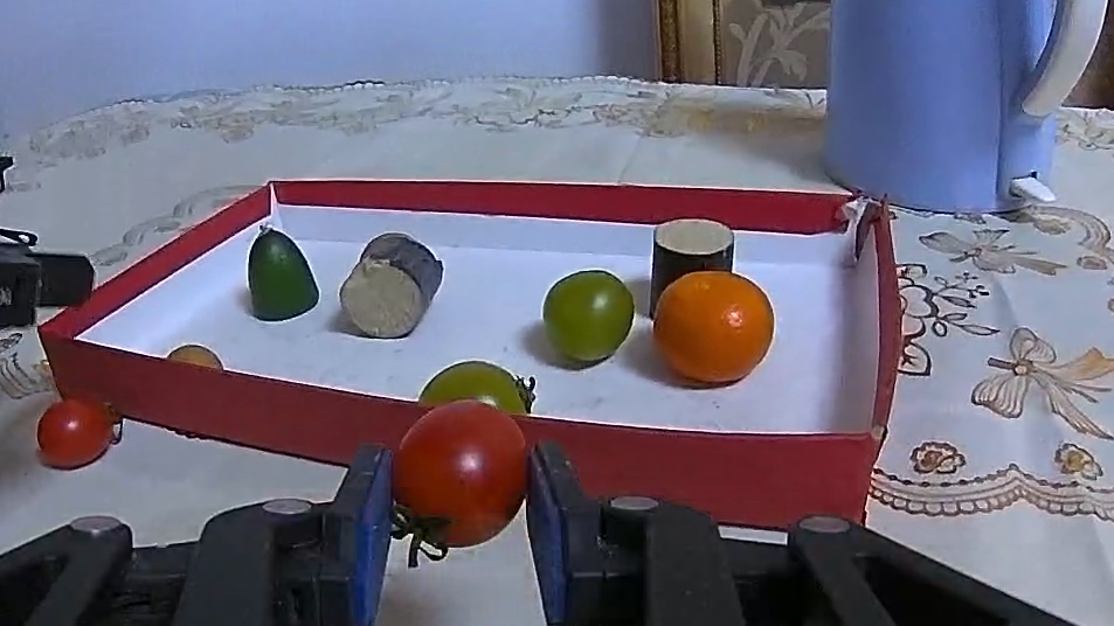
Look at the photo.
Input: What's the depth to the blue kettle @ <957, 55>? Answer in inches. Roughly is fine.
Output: roughly 16 inches
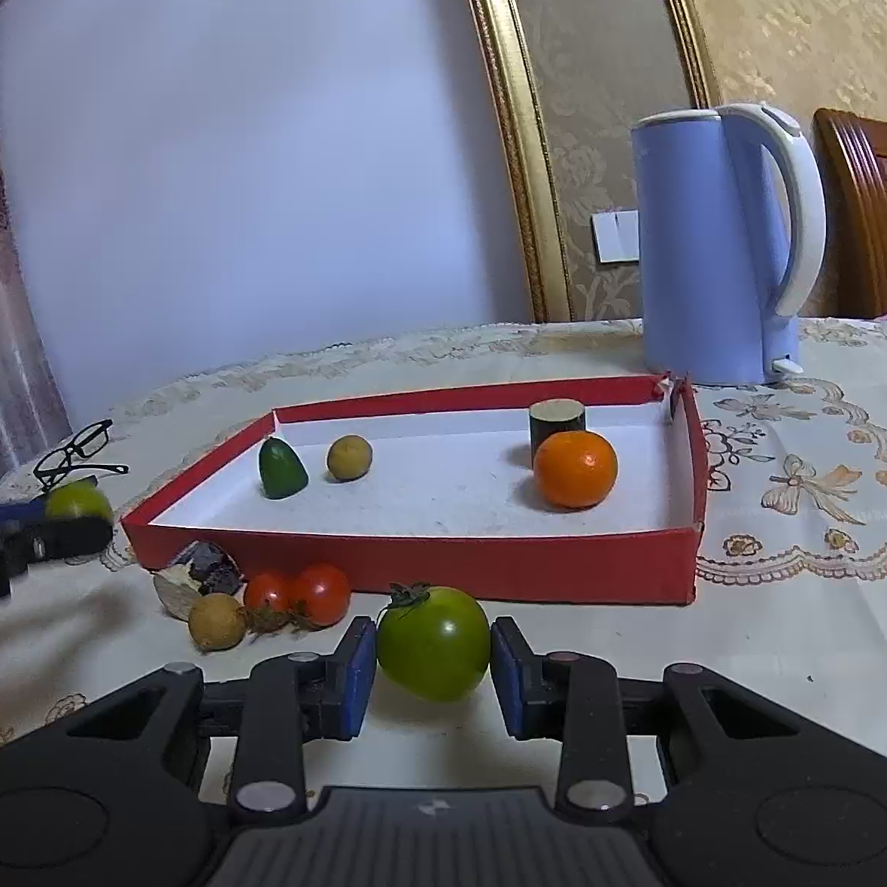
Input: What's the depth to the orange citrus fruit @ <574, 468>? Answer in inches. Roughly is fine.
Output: roughly 11 inches
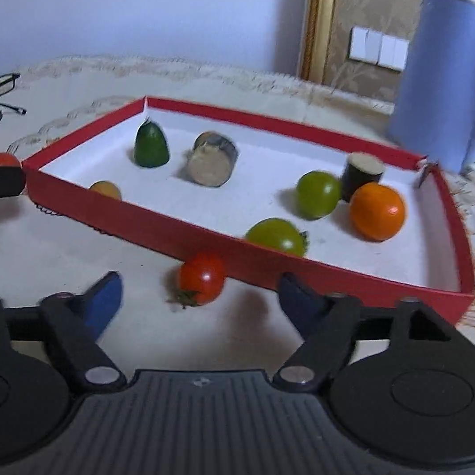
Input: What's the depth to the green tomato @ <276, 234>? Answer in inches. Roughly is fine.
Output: roughly 7 inches
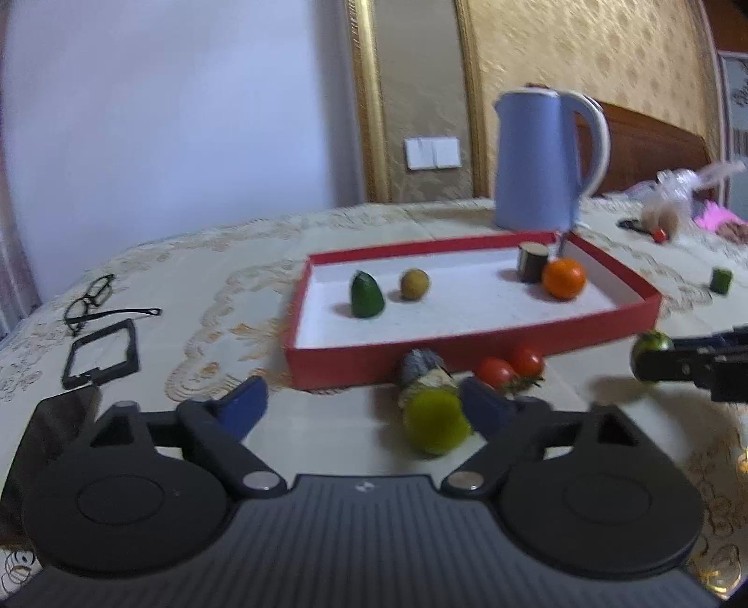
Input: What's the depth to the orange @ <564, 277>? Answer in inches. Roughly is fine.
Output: roughly 11 inches
